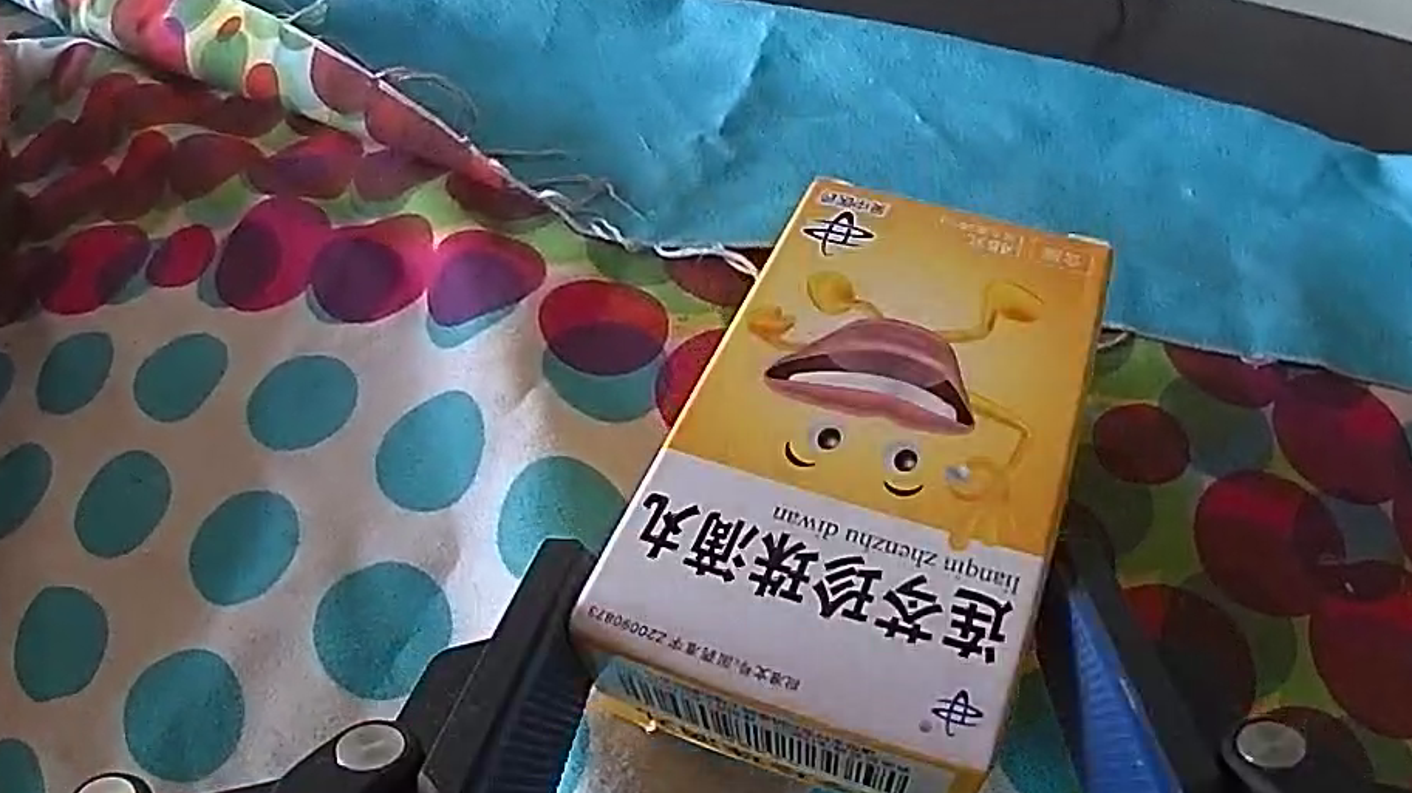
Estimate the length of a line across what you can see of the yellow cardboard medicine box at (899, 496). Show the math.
Real size ≈ 4.9 cm
Opposite edges: (673, 426), (1054, 544)
Size in pixels = √((1054 − 673)² + (544 − 426)²) = 399 px
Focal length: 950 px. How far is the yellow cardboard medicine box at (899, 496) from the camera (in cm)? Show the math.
Depth = focal length × real size / size in pixels = 950 × 4.9 / 399 = 11.7 cm
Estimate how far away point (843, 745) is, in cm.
9.5
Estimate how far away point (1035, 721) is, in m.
0.130
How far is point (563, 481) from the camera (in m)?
0.151
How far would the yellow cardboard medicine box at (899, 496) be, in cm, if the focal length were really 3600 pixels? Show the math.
Depth = focal length × real size / size in pixels = 3600 × 4.9 / 399 = 44.2 cm
